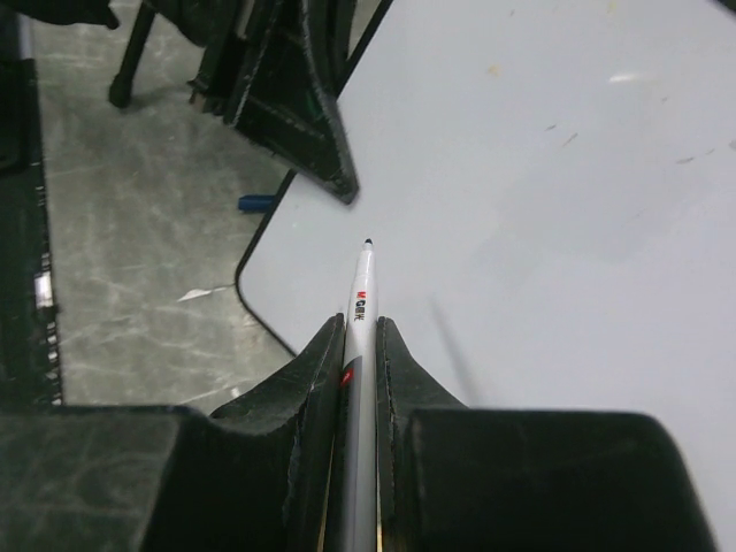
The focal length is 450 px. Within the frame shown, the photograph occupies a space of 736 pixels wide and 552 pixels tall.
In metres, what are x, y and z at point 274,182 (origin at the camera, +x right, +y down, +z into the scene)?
(-0.089, -0.079, 0.390)

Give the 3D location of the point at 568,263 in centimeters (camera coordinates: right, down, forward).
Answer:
(10.1, -0.5, 23.7)

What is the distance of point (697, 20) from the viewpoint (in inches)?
7.42

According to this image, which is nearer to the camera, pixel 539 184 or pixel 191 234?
pixel 539 184

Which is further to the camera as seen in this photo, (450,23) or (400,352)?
(450,23)

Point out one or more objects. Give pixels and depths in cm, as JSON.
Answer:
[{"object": "white marker", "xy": [360, 299], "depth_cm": 15.1}]

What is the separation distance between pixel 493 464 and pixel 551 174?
220mm

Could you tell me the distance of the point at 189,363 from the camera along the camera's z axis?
1.163ft

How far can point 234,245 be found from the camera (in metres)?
0.377

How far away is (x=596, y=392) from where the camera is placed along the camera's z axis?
24.7cm

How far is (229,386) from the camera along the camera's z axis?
0.349 metres

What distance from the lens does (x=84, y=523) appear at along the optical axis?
0.030 m

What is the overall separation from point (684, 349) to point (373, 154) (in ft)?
0.636

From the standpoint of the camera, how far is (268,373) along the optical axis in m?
0.351

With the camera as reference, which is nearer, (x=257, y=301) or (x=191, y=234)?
(x=257, y=301)

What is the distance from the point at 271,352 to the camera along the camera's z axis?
354mm

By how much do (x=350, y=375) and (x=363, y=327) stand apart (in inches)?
0.78

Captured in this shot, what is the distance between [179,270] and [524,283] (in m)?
0.276
